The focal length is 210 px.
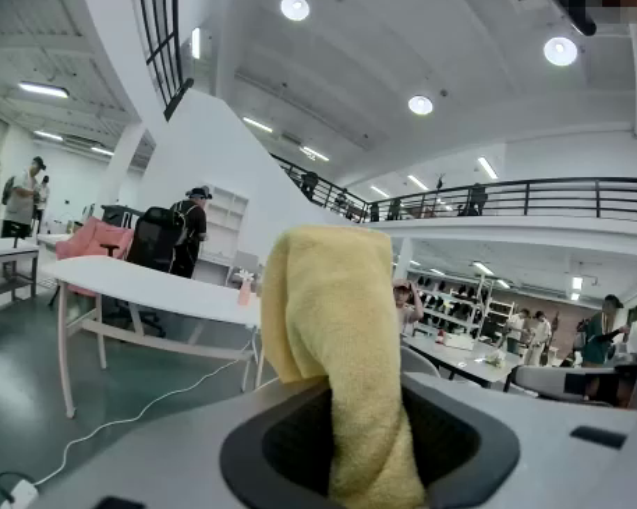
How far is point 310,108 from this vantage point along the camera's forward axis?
6087mm

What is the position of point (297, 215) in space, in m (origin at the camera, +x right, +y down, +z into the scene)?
(-0.459, -0.841, 4.571)

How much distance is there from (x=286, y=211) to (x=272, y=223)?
40.3 cm

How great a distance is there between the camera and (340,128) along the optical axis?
662.5cm

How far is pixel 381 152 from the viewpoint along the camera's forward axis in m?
7.02

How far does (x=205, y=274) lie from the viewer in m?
3.70

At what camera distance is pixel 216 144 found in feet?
11.82

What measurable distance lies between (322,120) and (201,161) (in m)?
4.52

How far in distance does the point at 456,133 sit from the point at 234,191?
18.353 feet

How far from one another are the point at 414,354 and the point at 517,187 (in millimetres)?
4644

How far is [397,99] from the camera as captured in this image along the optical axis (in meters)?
4.61

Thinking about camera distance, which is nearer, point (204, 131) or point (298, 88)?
point (204, 131)

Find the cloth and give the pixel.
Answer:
(336, 353)

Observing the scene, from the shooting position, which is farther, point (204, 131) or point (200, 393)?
point (204, 131)

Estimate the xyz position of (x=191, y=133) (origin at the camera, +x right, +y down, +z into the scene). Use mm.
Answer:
(-2354, -2163, 3390)

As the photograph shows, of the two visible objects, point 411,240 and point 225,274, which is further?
point 411,240

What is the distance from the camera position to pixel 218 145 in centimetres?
361.5

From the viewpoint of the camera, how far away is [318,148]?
810.9 centimetres
